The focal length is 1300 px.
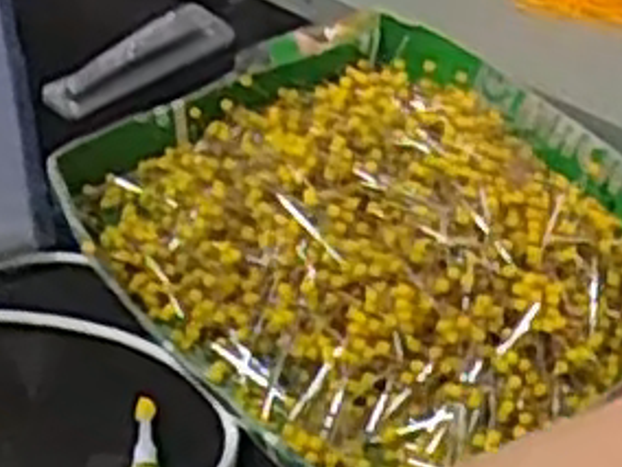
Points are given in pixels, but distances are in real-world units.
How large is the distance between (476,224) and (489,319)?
0.044 meters

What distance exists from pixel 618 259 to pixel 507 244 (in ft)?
0.192

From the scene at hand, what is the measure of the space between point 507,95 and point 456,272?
140mm

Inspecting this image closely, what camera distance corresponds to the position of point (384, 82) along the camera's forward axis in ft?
2.003

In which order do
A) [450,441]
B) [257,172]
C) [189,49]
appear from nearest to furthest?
[450,441]
[257,172]
[189,49]

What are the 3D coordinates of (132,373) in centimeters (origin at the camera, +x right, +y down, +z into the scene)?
(-7.3, 5.7, 53.7)

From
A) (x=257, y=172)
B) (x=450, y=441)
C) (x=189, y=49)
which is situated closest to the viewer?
(x=450, y=441)

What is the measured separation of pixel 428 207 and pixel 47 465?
0.183m

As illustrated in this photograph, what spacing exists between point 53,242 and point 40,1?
0.218 metres

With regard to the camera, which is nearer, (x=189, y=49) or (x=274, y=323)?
(x=274, y=323)

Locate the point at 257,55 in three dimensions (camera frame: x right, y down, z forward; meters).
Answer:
(-0.026, -0.087, 0.638)

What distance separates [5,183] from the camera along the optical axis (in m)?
0.600

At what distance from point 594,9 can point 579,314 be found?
0.255 meters

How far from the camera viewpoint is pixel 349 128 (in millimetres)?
582

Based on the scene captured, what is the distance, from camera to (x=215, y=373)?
1.736 ft

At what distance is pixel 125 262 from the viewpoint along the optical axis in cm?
56.8

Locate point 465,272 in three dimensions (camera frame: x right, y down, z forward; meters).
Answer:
(0.062, 0.016, 0.517)

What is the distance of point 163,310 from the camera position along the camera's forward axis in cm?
54.6

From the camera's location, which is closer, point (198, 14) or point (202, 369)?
point (202, 369)

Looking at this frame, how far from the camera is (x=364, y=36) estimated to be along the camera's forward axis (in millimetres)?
655

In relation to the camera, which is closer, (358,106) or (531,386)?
(531,386)

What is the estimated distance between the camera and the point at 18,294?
1.863 feet

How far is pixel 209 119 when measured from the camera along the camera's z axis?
0.623m
